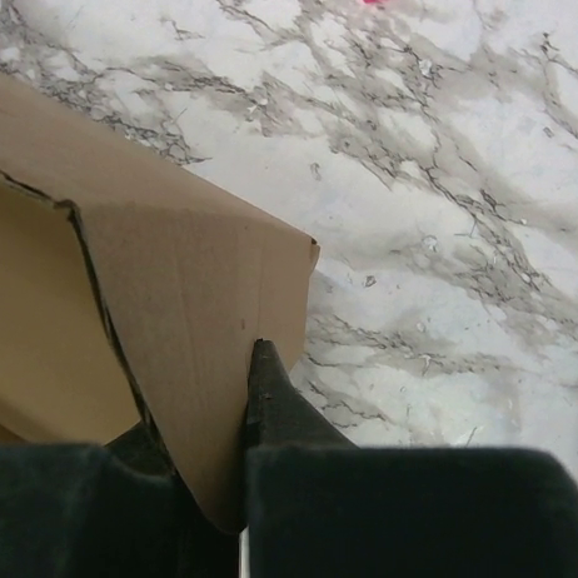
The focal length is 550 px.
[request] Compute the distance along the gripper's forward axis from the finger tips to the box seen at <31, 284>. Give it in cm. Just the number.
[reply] 14.1
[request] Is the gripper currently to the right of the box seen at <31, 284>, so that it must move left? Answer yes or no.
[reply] Yes.
